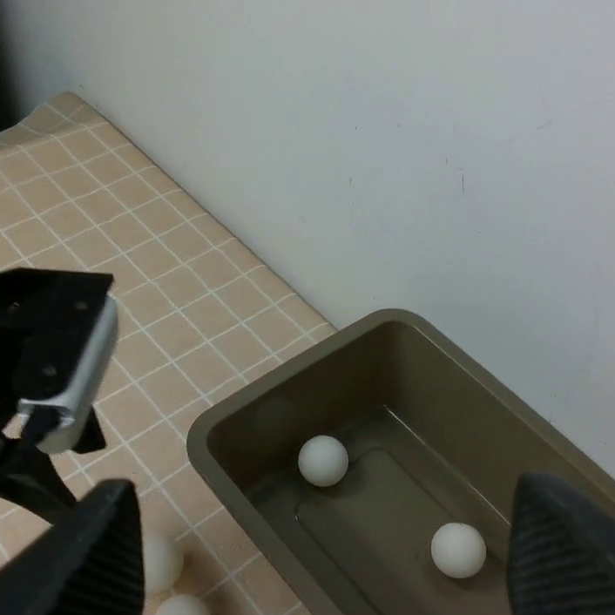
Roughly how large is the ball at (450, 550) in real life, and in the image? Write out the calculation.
Real size ≈ 4.0 cm
Edge pixels: (431, 550), (486, 550)
Size in the image = 486 - 431 = 55 px
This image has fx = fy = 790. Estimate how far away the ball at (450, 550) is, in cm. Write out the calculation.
Distance from the camera = focal length × real size / size in the image = 790 × 4.0 / 55 = 57.5 cm
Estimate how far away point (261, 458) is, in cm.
62.5
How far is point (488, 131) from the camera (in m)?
0.508
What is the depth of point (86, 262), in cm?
78.1
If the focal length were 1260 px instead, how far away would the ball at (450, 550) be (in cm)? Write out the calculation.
Distance from the camera = focal length × real size / size in the image = 1260 × 4.0 / 55 = 91.6 cm
